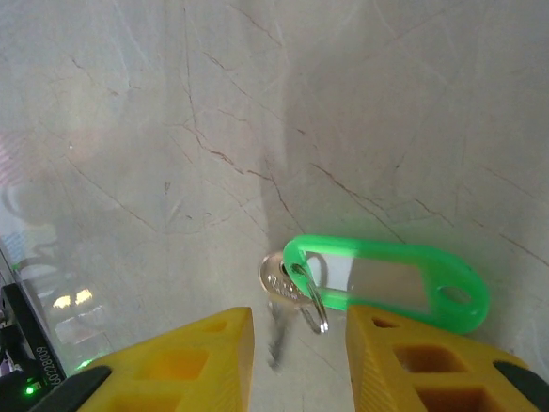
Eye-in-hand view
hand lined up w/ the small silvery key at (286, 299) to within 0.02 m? Yes.
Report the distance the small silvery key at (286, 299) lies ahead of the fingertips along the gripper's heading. 1.5 cm.
